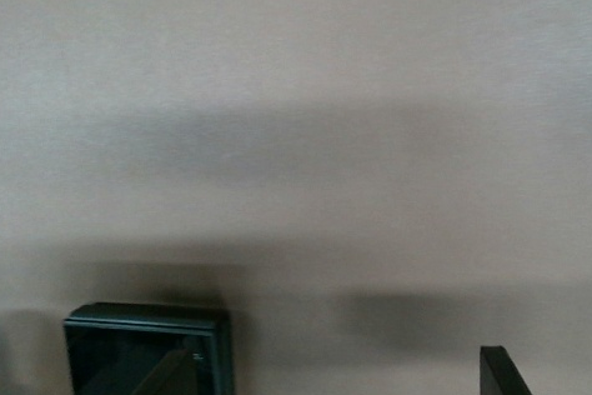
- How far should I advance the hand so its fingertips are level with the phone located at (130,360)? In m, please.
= 0.041
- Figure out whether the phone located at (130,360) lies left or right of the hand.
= left
